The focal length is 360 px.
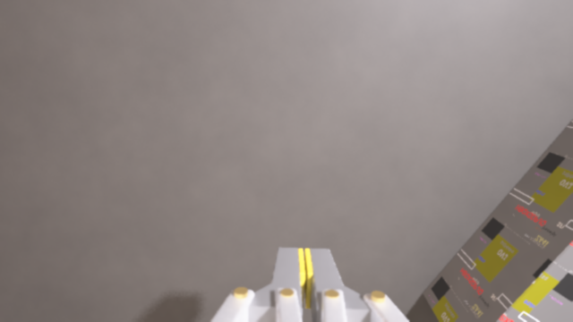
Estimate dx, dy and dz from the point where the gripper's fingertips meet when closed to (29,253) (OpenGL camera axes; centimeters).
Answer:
(-20.3, -2.6, -11.9)

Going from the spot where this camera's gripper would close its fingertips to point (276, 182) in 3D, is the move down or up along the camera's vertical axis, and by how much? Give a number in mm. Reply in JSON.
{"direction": "up", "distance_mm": 29}

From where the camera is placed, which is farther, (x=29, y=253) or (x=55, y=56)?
(x=29, y=253)

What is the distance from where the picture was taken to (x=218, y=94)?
245 millimetres

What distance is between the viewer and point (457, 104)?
0.245 m

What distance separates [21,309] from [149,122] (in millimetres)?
190

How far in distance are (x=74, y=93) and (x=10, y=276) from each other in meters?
0.158

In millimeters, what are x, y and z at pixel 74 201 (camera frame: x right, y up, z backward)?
(-155, -30, -266)

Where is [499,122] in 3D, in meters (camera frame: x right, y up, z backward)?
(0.145, 0.026, -0.248)

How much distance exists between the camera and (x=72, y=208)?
267 millimetres

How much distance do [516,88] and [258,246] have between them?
0.210m

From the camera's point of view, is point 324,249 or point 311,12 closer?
point 324,249

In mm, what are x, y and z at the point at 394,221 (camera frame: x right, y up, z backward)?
(80, -45, -268)

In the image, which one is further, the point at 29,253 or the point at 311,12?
the point at 29,253

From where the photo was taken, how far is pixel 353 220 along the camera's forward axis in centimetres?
26.8

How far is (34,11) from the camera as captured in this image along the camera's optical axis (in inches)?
9.14

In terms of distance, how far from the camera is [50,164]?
258 millimetres

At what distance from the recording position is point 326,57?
0.238 meters

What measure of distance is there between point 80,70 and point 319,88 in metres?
0.160

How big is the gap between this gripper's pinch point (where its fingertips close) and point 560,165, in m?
0.191

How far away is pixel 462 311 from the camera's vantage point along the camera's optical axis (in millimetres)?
238

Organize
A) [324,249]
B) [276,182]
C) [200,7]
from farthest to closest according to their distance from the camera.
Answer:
[276,182]
[200,7]
[324,249]

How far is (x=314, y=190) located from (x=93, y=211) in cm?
16.3

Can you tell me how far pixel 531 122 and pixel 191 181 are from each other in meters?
0.240

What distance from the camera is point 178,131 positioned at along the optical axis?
25.2 centimetres

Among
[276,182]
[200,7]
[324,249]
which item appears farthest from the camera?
[276,182]

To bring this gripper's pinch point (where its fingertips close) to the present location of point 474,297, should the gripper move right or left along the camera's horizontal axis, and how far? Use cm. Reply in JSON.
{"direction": "right", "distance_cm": 11.5}
